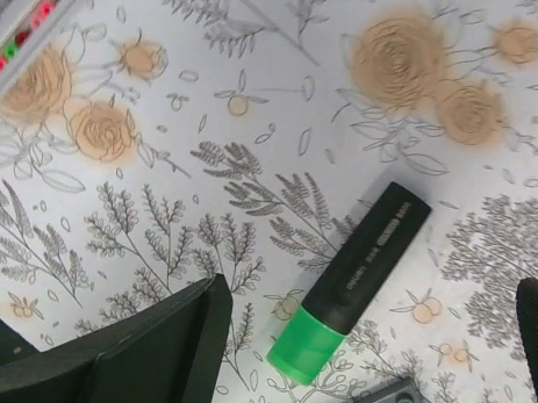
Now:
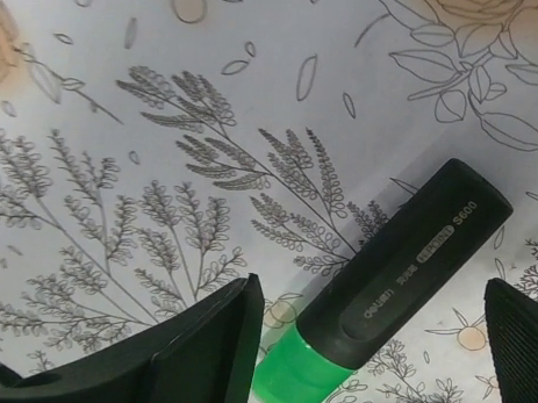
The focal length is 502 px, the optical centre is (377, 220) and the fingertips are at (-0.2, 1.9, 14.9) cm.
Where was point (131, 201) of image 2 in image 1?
[190, 229]
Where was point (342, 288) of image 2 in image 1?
[332, 270]
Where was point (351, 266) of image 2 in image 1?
[336, 259]
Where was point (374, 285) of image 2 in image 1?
[353, 265]
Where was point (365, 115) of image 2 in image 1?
[339, 161]
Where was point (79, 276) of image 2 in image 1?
[145, 291]
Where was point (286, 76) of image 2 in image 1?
[292, 141]
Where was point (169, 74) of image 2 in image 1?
[223, 145]
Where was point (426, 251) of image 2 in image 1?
[382, 237]
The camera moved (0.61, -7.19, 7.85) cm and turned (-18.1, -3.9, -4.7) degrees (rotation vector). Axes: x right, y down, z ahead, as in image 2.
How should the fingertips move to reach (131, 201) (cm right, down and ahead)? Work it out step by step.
Match in image 1: (190, 229)
Lens distortion: small
Without the rotation = (190, 229) rotated by (18.1, 3.9, 4.7) degrees = (226, 53)
Disparity in y = 53 - 201 = -148 px
Pixels from centre = 53 - 220 = -167 px
Depth = (focal length × move down - pixels from centre × move ahead) / disparity = (502 × (-7.19) - (-167) × 7.85) / (-148) = (-3609.38 - (-1310.95)) / (-148) = -2298.43 / (-148) = 15.5 cm
Right of the camera = (x - centre x) × depth / focal length = (131 - 377) × 15.5 / 502 = -7.6 cm
Down from the camera = (y - centre y) × depth / focal length = (201 - 220) × 15.5 / 502 = -0.6 cm
From the fingertips = (right, down, depth) - fingertips = (-7.6, -0.6, 15.5) - (-0.2, 1.9, 14.9) = (-7.4, -2.5, 0.6) cm
Between the fingers? no
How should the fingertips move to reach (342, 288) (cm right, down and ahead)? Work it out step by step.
Match in image 1: (332, 270)
Lens distortion: small
Without the rotation = (332, 270) rotated by (18.1, 3.9, 4.7) degrees = (369, 107)
Disparity in y = 107 - 288 = -181 px
Pixels from centre = 107 - 220 = -113 px
Depth = (focal length × move down - pixels from centre × move ahead) / disparity = (502 × (-7.19) - (-113) × 7.85) / (-181) = (-3609.38 - (-887.05)) / (-181) = -2722.33 / (-181) = 15.0 cm
Right of the camera = (x - centre x) × depth / focal length = (342 - 377) × 15.0 / 502 = -1.0 cm
Down from the camera = (y - centre y) × depth / focal length = (288 - 220) × 15.0 / 502 = 2.0 cm
From the fingertips = (right, down, depth) - fingertips = (-1.0, 2.0, 15.0) - (-0.2, 1.9, 14.9) = (-0.8, 0.1, 0.1) cm
Between the fingers? yes
